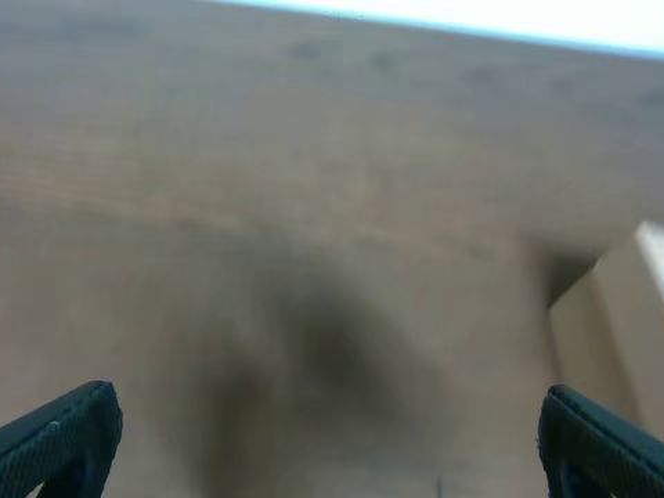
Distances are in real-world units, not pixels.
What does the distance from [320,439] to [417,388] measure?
68 mm

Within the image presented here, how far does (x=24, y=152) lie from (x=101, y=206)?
91mm

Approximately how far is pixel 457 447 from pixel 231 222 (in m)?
0.215

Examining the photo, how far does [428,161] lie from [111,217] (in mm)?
264

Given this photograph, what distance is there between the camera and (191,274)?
1.008 feet

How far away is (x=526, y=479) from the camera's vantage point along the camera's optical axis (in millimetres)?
254

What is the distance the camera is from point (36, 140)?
364 mm

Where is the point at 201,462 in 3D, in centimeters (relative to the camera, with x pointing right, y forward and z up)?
(-7.1, 24.0, -11.5)

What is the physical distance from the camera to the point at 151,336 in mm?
278

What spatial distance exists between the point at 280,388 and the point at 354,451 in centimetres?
5.6

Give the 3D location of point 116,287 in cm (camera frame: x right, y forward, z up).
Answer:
(-14.3, 29.5, -2.5)

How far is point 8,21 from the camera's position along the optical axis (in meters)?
0.458

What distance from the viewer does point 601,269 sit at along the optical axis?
0.866 ft

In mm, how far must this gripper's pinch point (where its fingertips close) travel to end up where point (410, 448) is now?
187

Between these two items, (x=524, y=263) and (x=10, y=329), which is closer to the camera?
(x=10, y=329)

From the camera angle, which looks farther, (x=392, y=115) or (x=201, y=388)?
(x=392, y=115)

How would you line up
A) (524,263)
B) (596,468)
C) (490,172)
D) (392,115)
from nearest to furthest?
1. (596,468)
2. (524,263)
3. (490,172)
4. (392,115)

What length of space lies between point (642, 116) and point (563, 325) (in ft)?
1.032

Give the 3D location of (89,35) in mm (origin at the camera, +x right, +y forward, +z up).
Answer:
(-252, 458, 222)

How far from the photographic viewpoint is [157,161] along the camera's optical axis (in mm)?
365

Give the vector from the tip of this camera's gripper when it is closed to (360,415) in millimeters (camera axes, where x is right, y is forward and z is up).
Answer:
(19, 169, -64)

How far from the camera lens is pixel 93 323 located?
0.916ft

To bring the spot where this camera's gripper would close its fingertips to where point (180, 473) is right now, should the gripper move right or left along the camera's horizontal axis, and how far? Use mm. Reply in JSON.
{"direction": "left", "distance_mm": 78}

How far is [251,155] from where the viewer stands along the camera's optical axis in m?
0.380

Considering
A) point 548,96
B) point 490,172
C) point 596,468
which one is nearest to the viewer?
point 596,468

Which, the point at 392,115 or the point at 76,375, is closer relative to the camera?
the point at 76,375

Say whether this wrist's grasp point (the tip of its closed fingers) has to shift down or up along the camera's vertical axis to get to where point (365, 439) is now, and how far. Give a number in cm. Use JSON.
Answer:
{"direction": "down", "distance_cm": 7.5}
